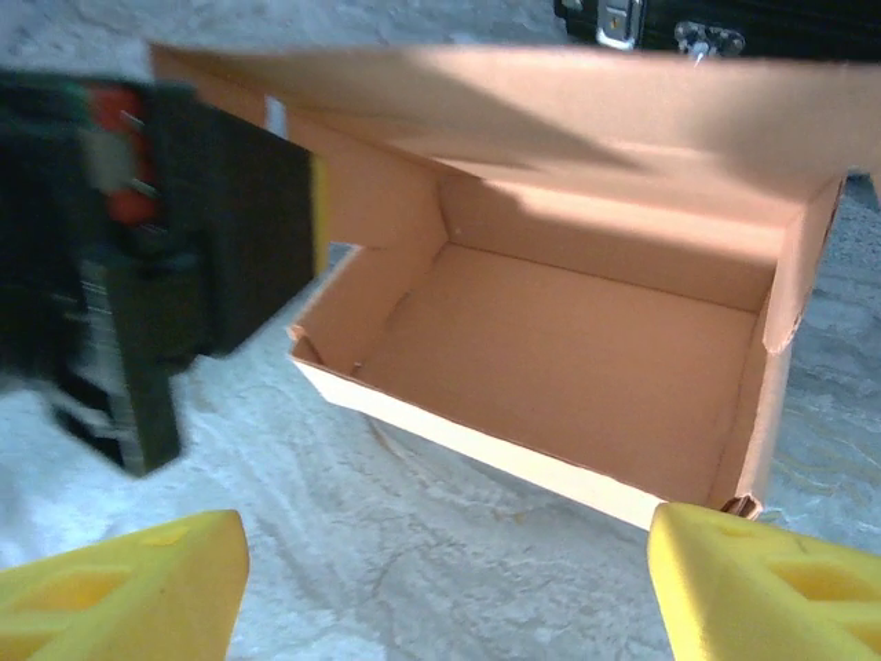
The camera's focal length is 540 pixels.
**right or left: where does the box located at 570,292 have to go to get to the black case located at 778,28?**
right

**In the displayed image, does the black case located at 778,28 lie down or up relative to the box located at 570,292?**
up

